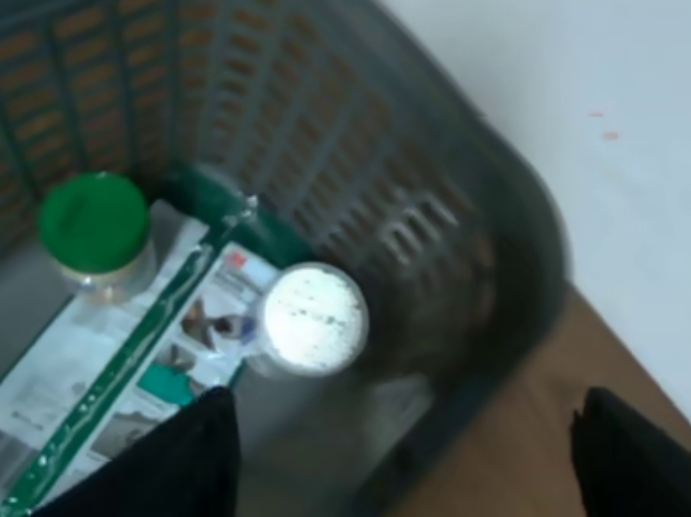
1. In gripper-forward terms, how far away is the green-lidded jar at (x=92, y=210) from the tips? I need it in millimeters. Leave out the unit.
277
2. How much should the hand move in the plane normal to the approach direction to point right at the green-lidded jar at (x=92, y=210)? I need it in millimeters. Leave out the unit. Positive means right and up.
(-210, -99)
